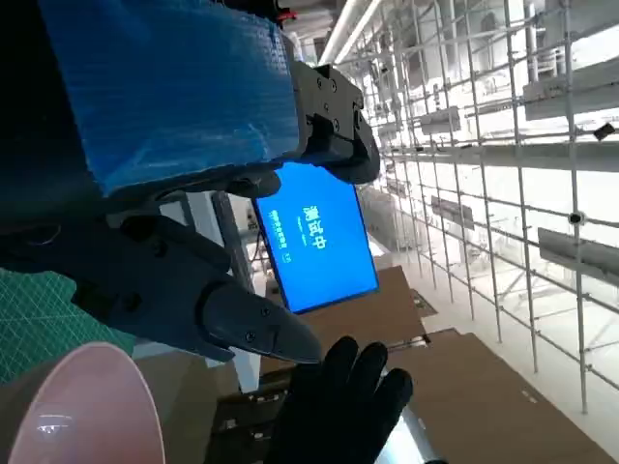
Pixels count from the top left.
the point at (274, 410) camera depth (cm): 291.3
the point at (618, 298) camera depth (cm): 281.4
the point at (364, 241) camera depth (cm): 131.2
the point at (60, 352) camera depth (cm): 38.7
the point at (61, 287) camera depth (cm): 41.1
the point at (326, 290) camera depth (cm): 131.3
